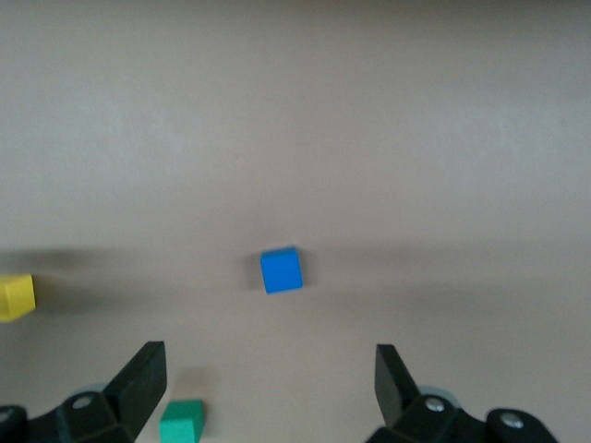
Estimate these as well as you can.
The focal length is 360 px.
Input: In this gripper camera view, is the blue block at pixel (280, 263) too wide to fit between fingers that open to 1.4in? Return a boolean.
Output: true
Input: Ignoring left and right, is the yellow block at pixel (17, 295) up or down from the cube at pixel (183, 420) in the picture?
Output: up
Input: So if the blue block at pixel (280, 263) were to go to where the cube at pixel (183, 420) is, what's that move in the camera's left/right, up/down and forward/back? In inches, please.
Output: left: 5.4in; down: 8.9in; forward: 1.0in
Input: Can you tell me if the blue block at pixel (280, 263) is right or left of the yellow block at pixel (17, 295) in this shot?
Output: right
